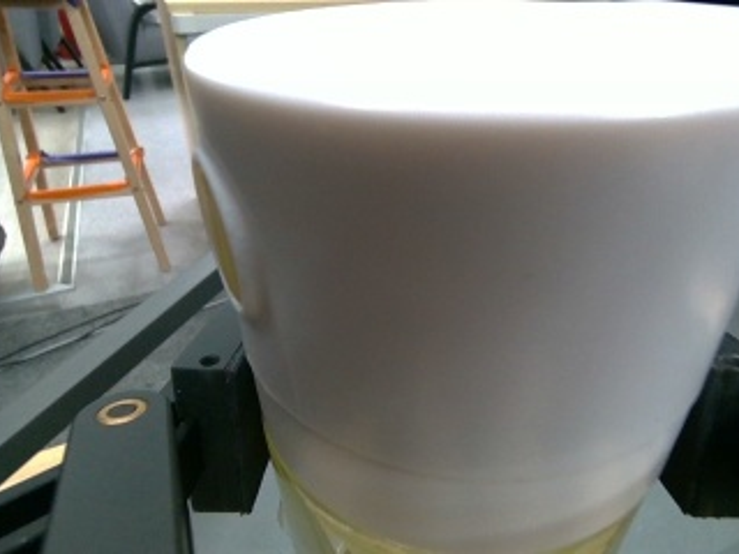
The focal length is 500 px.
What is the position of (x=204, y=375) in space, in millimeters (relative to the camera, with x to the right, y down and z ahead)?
(-23, 14, 73)

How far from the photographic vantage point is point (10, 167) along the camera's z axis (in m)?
1.50

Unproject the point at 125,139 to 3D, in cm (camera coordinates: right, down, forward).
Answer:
(-75.6, -42.8, 159.2)

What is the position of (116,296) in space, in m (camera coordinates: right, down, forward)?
(-0.759, 0.059, 1.544)

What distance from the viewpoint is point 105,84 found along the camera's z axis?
152.0 centimetres

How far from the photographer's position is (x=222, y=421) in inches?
2.89

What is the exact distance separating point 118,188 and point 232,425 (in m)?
1.68

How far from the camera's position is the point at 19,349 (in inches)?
53.02

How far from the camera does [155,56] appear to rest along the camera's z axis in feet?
10.04

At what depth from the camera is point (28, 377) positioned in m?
1.27

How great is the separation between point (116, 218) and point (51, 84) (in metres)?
0.55

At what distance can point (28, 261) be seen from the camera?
1545 millimetres

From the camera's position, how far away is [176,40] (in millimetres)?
1401

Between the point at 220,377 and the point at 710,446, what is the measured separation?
2.77 inches

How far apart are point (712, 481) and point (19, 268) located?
197.7cm

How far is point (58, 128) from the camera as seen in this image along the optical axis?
2.45m
